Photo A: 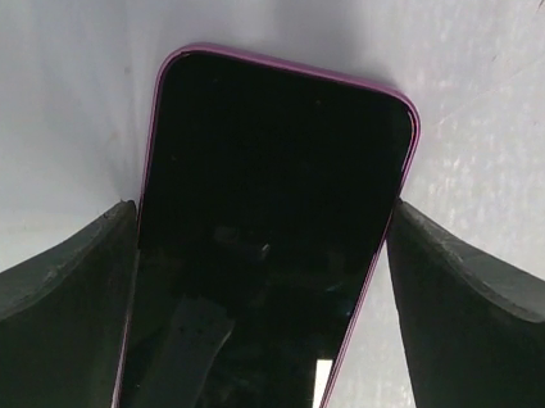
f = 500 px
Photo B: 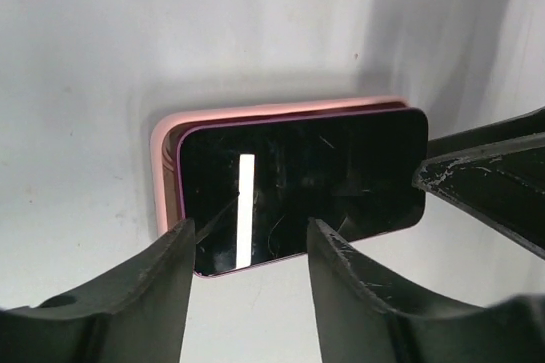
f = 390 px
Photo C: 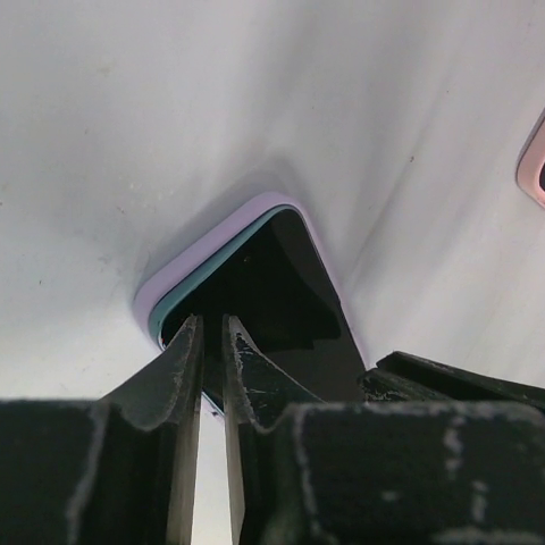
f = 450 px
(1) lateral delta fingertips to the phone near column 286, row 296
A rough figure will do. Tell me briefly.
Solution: About 32 mm right, I think.
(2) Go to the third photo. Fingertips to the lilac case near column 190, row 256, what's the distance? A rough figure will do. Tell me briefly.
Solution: Around 26 mm, I'd say.
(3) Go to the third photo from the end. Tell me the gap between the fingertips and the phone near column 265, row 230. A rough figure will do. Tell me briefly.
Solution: Looks like 8 mm.
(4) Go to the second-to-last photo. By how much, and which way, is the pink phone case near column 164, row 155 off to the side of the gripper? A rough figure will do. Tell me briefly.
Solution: 36 mm left, approximately.
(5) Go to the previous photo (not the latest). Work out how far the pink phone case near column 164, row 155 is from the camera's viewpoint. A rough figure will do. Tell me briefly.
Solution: Maybe 164 mm.
